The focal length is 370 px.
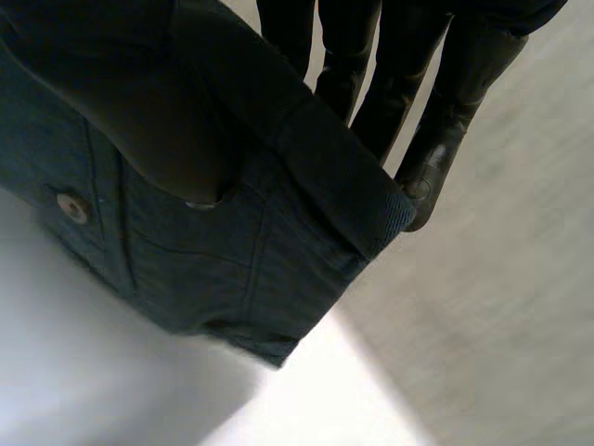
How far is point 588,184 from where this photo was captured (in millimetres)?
554

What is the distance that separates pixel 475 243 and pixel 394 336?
226 millimetres

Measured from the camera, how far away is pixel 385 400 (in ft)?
2.28

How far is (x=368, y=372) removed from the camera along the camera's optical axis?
70.4 cm

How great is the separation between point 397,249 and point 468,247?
12.1 centimetres

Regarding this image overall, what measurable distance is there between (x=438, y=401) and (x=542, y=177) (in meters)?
0.43

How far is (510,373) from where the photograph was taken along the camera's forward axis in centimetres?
60.1

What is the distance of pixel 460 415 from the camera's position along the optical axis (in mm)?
640

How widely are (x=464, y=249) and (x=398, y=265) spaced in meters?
0.12

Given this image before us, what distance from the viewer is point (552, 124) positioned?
0.58m

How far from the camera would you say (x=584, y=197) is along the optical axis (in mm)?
556

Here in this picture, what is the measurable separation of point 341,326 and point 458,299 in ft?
0.74

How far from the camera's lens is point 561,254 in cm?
56.9

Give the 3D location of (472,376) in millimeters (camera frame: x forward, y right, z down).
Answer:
(627, 310, 271)

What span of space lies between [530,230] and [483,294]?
12.9cm

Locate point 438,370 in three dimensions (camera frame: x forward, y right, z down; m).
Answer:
(0.655, 0.261, 0.271)

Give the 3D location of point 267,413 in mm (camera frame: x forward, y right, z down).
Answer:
(506, -36, 269)

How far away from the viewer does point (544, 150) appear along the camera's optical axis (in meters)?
0.58

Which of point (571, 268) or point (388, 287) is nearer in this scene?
point (571, 268)
